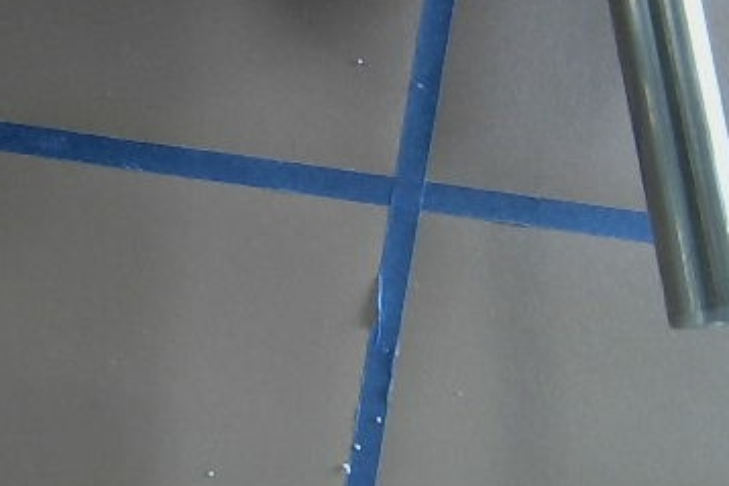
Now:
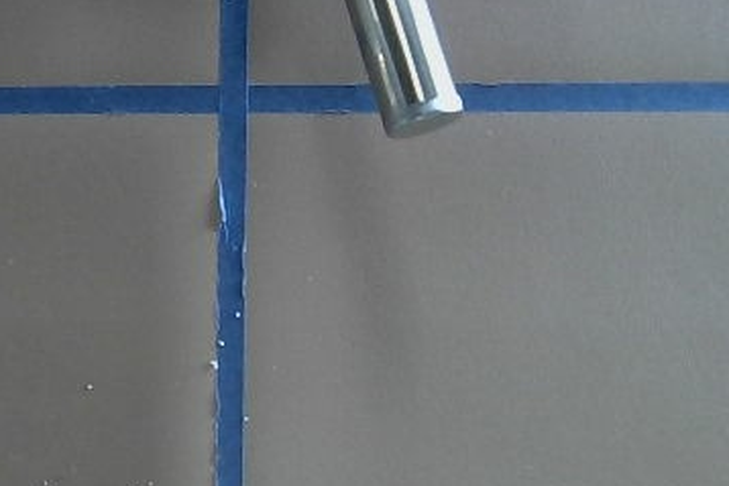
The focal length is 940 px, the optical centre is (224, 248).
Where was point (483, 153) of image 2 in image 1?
[659, 288]
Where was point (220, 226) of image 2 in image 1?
[374, 325]
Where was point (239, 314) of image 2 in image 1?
[380, 419]
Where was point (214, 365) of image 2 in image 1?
[346, 468]
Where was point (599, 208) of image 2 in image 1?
out of view
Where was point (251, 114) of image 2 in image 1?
[424, 213]
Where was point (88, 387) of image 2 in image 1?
[209, 473]
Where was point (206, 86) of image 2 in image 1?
[381, 176]
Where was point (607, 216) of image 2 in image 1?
out of view
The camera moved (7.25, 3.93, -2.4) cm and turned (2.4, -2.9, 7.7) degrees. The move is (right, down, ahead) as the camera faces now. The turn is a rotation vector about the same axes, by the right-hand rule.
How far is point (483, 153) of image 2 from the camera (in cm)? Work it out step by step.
Same point in image 1: (659, 288)
Lens distortion: small
With the camera's turn undone = (659, 288) rotated by (-2.4, 2.9, -7.7) degrees = (723, 265)
Shift in x = 723 - 483 = 240 px
Pixels from centre = 723 - 224 = 499 px
Depth = (focal length * move right - pixels from centre * move ahead) / shift = (940 * 7.25 - 499 * (-2.4)) / 240 = (6815 - (-1197.6)) / 240 = 8012.6 / 240 = 33.4 cm
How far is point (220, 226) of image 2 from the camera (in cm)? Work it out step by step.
Same point in image 1: (374, 325)
Lens distortion: small
With the camera's turn undone = (374, 325) rotated by (-2.4, 2.9, -7.7) degrees = (436, 341)
Shift in x = 436 - 220 = 216 px
Pixels from centre = 436 - 224 = 212 px
Depth = (focal length * move right - pixels from centre * move ahead) / shift = (940 * 7.25 - 212 * (-2.4)) / 216 = (6815 - (-508.8)) / 216 = 7323.8 / 216 = 33.9 cm
